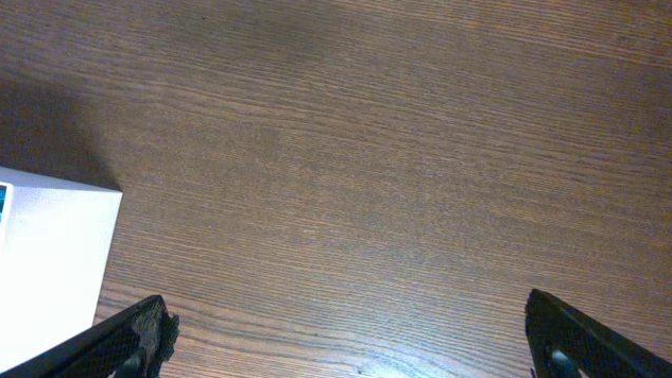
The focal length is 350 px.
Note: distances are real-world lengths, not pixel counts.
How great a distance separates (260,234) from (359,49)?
16.3 centimetres

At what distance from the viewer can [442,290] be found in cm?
26.2

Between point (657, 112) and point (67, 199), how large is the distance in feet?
1.413

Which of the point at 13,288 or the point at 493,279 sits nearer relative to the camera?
the point at 13,288

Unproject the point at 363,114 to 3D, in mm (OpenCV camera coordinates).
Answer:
(21, -58, 268)

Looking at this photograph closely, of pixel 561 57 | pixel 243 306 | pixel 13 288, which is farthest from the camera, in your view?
pixel 561 57

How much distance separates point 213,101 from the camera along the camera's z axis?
0.865 ft

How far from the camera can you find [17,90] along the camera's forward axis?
0.258 meters

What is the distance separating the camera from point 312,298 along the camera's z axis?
0.257 meters

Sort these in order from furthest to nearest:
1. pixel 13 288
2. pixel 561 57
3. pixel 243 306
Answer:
pixel 561 57 > pixel 243 306 > pixel 13 288

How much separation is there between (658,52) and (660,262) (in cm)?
17.1

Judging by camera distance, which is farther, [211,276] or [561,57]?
[561,57]

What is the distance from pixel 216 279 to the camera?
0.255m

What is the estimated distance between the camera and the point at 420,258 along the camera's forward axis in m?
0.263

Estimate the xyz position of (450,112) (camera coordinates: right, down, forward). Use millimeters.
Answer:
(90, -61, 271)

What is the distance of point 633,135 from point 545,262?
12.8 centimetres

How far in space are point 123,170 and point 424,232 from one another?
23.3 cm

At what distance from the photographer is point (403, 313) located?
0.260 m

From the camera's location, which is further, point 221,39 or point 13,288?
point 221,39

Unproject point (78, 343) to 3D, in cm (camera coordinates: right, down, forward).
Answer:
(-5.0, 3.0, 6.6)

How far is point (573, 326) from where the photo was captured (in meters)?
0.074

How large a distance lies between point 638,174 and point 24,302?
426 millimetres

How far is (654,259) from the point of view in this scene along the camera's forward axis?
0.271m
